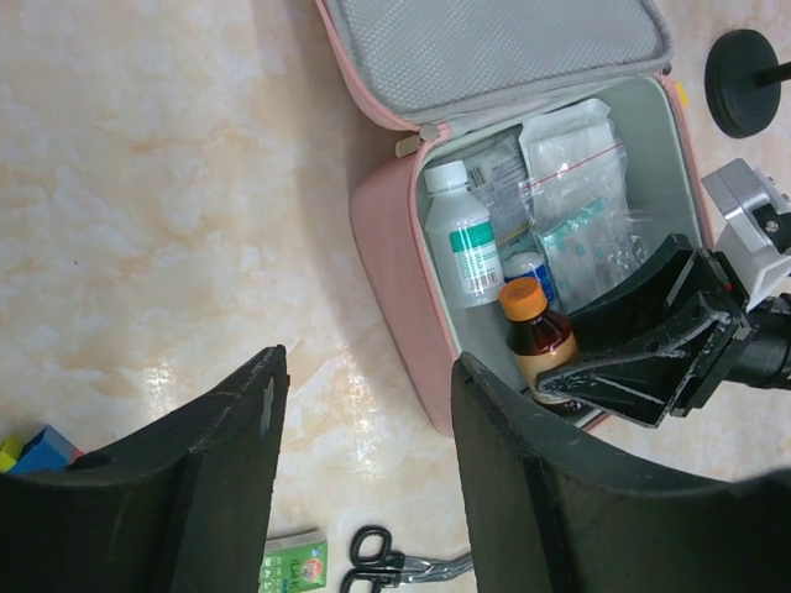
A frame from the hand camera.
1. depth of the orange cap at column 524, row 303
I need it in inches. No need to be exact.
The orange cap at column 524, row 303 sits about 14 inches away.
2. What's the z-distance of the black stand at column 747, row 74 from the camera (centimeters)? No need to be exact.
55 centimeters or so.
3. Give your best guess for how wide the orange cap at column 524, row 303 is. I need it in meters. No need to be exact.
Close to 0.03 meters.
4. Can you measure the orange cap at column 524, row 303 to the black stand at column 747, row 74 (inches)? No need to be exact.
They're about 17 inches apart.
